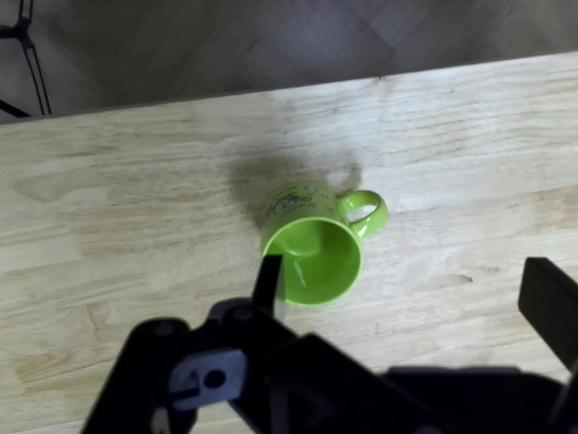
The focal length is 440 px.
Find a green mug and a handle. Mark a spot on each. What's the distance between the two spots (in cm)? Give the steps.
Green mug: pixel (310, 234), depth ≈ 45.4 cm
Handle: pixel (361, 198), depth ≈ 41.8 cm
Gap across the image ≈ 6.0 cm
Depth gap = 45.4 - 41.8 = 3.6 cm
Total distance = sqrt(gap across the image^2 + depth gap^2) = sqrt(6.0^2 + 3.6^2) = 7.0 cm
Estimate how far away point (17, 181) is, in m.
0.401
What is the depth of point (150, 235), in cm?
43.8
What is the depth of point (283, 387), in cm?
9.3
